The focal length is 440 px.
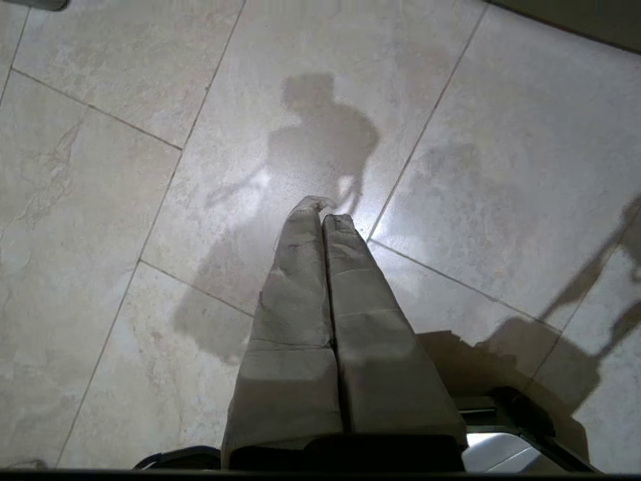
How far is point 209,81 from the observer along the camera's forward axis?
27.45 inches

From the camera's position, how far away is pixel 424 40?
0.672 metres

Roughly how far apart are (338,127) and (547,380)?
0.525 meters

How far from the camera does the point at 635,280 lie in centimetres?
69.9

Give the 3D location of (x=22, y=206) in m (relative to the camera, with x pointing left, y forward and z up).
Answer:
(0.543, 0.742, 0.063)

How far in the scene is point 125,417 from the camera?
784mm

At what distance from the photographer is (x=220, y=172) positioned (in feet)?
2.348

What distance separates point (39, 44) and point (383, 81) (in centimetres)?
58.5

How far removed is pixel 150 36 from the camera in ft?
2.270

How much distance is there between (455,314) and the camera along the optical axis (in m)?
0.724

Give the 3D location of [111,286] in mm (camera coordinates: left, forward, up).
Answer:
(378, 752, -84)

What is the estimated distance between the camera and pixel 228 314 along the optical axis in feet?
2.459

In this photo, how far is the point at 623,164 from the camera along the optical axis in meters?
0.681

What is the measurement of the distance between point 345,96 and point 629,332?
570mm

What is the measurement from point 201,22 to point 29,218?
0.462 metres

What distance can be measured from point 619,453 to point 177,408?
74.4 cm

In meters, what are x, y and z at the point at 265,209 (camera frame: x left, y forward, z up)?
(0.094, 0.720, 0.052)

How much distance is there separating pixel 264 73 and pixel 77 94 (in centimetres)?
32.8
